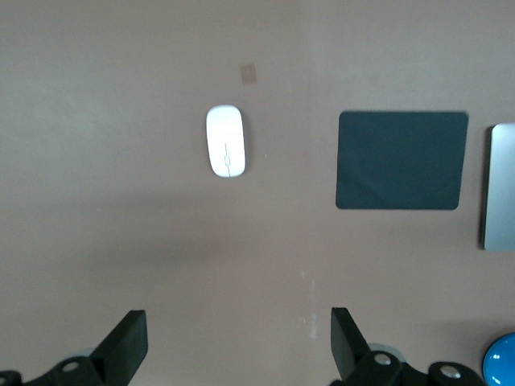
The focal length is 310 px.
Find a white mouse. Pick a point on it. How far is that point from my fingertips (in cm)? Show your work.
Where the fingertips would meet: at (240, 314), depth ≈ 16.4 cm
White mouse: at (224, 125), depth ≈ 49.6 cm
Forward = object depth − fingertip depth = 49.6 − 16.4 = 33.2 cm
Right of the fingertips ≈ -4.7 cm
Down from the fingertips ≈ -17.6 cm
Distance = √(forward² + right² + down²) = √(33.2² + (-4.7)² + (-17.6)²) = 37.9 cm
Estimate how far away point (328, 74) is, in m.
0.49
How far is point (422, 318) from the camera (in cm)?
56.3
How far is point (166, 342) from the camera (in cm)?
58.9
